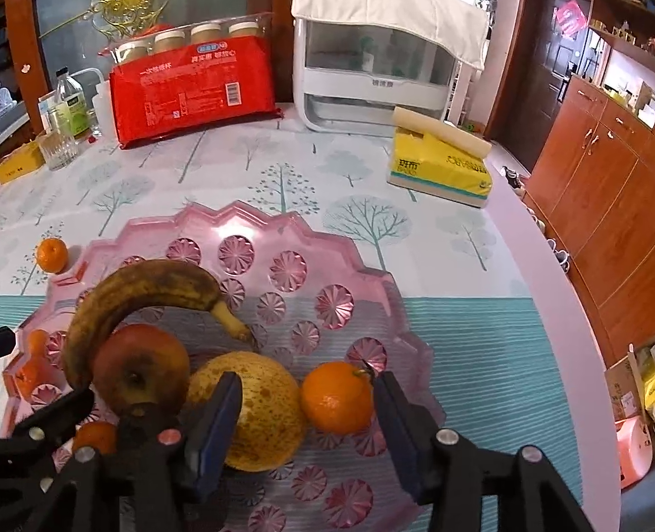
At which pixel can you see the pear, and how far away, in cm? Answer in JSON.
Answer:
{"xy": [257, 404], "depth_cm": 13.0}

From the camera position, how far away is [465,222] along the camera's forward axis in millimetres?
346

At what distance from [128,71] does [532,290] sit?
0.659 meters

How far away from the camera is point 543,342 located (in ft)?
0.792

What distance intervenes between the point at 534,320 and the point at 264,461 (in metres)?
0.284

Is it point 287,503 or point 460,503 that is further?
point 287,503

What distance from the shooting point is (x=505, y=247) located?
1.068 ft

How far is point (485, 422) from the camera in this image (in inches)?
7.42

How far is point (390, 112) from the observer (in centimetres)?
44.4

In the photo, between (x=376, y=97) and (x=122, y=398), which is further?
(x=376, y=97)

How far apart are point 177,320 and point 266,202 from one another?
0.181 m

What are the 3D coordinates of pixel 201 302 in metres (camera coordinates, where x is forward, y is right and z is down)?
(0.194, -0.086, 0.024)

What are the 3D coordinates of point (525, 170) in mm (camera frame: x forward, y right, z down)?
(2268, 1826, -925)

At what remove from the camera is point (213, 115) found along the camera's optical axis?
1.451 ft

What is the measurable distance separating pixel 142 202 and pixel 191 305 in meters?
0.222

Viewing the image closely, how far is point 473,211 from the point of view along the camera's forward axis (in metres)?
0.364

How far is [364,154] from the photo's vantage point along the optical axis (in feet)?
1.406

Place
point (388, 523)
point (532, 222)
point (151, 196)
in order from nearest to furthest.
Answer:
point (388, 523)
point (151, 196)
point (532, 222)
